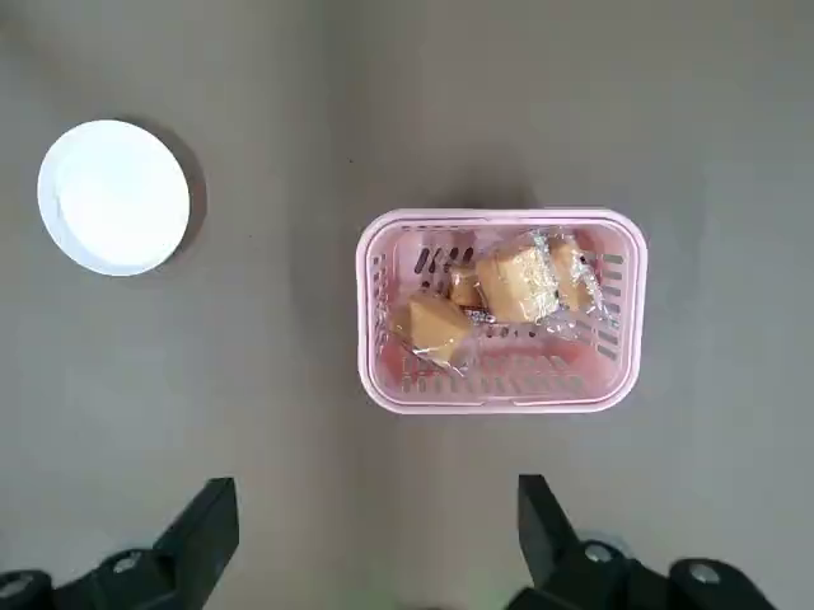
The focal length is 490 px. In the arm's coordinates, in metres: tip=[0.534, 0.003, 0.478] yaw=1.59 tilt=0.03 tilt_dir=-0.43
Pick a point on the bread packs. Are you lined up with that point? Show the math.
Bread packs: pixel (503, 294)
Going straight down, the gripper lands at: (406, 307)
Offset right in the picture ≈ 0.101 m
Offset up in the picture ≈ 0.014 m
Picture right, in the arm's axes = (cos(yaw), sin(yaw)) = (cos(1.59), sin(1.59)) = (-0.019, 1.000)
Picture up, in the arm's axes = (-sin(yaw), cos(yaw)) = (-1.000, -0.019)
Move = offset right × picture right + offset up × picture up = 0.101 × (-0.019, 1.000) + 0.014 × (-1.000, -0.019) = (-0.016, 0.101) m
Goal = tip + move = (0.534, 0.003) + (-0.016, 0.101) = (0.518, 0.104) m
Distance to move = √((-0.016)² + 0.101²) = 0.102 m
Lined up (within 0.02 m)? 0.102 ≥ 0.02, so no
